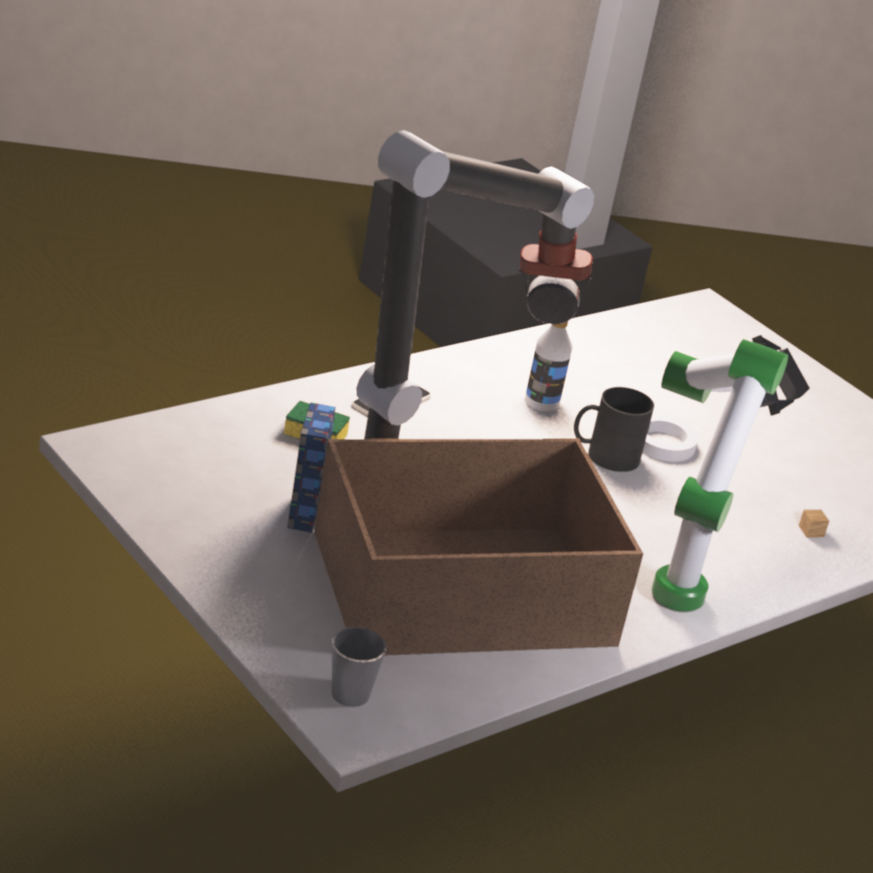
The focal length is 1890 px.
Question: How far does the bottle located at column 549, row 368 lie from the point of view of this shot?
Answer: 3.27 m

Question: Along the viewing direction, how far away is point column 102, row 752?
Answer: 3.44 m

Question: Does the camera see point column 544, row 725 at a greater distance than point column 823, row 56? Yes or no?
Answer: no

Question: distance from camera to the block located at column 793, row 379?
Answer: 3.09 m

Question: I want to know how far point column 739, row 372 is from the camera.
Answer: 2.79 m

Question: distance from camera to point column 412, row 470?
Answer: 2.87 m

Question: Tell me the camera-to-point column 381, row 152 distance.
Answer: 2.67 m

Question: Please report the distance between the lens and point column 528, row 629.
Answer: 2.71 m

